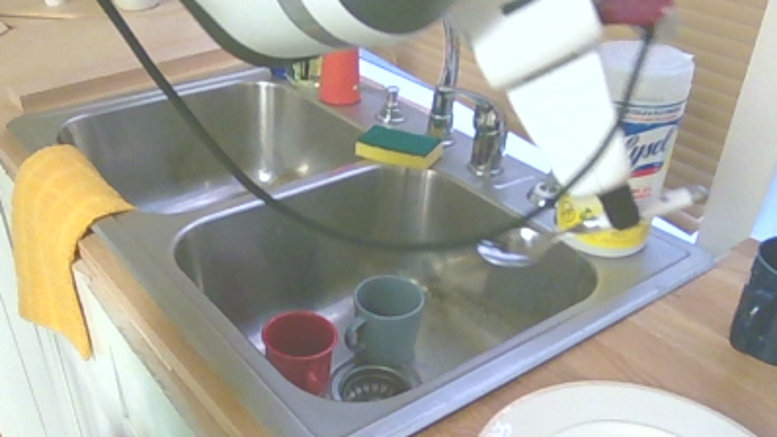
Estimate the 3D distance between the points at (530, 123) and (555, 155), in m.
0.02
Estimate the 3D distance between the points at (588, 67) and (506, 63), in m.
0.04
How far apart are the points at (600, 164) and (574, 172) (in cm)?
1.4
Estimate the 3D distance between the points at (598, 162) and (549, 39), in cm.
7.5
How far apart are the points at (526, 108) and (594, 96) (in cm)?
3.6
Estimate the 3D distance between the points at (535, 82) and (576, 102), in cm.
2.4
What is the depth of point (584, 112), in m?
0.41
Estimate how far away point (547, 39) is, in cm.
39.9
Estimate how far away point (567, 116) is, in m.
0.41
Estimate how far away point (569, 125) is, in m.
0.42
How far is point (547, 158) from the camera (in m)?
0.43
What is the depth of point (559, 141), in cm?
42.4
